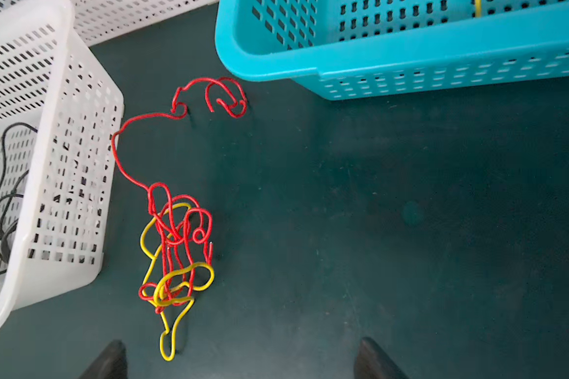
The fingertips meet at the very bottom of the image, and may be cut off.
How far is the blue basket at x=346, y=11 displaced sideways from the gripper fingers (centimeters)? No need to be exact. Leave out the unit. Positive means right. 9
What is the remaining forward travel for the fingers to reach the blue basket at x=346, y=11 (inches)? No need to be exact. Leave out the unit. 9
